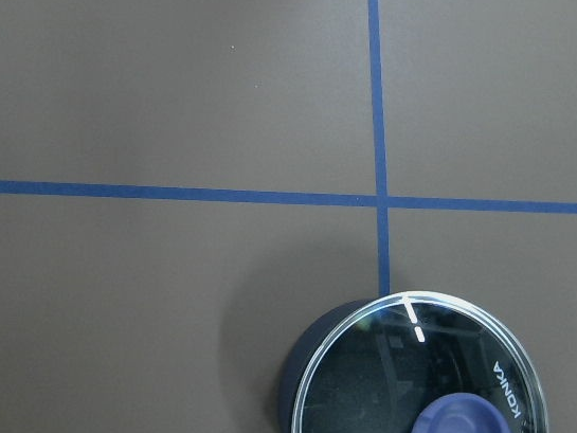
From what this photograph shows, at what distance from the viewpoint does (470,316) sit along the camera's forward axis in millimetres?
336

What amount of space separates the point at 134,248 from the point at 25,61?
17.0 centimetres

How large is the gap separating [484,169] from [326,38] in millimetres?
180

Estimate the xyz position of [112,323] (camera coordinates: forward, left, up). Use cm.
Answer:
(39.4, 12.9, -7.9)

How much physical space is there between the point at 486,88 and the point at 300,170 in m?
0.190

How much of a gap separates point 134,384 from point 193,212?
134 millimetres

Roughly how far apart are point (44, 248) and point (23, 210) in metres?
0.033

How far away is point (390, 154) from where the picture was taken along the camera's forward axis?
0.436 metres

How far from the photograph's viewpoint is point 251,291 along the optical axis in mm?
408

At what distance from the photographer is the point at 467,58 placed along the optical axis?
1.501 feet

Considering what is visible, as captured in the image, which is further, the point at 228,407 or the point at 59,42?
the point at 59,42

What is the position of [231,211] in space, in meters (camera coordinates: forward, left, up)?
(0.416, 0.045, 0.004)

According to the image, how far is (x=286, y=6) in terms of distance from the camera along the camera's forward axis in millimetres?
446

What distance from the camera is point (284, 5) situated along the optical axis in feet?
1.462

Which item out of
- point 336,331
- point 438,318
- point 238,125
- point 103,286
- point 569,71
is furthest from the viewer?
point 569,71

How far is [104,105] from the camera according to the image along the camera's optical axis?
1.370 ft

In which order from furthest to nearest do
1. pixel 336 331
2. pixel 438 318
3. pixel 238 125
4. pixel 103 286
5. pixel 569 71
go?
pixel 569 71
pixel 238 125
pixel 103 286
pixel 438 318
pixel 336 331

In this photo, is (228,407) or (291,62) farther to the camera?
(291,62)

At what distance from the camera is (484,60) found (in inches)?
18.07

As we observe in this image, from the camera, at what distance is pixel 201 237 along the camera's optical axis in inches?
16.15

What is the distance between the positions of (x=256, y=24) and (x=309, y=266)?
0.210m

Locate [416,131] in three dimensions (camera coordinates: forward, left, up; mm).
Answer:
(442, -111, 74)
